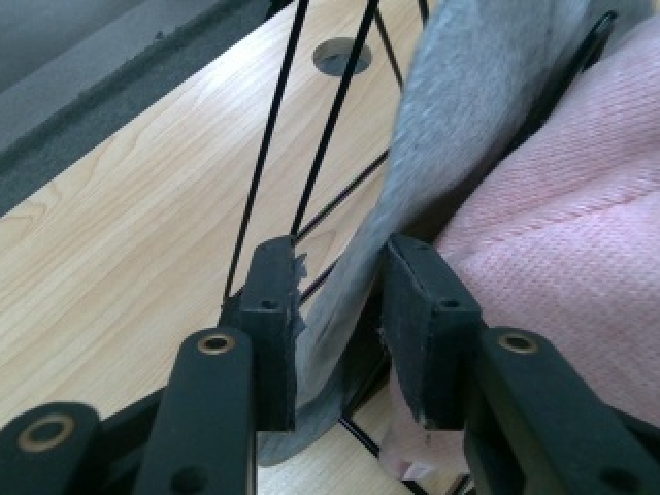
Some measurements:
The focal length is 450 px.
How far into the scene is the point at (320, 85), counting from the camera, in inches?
14.1

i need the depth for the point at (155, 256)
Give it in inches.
11.2

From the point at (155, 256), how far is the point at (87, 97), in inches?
44.3

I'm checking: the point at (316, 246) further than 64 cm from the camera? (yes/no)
no

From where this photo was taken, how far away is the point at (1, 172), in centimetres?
105.8

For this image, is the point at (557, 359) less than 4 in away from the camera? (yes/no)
yes

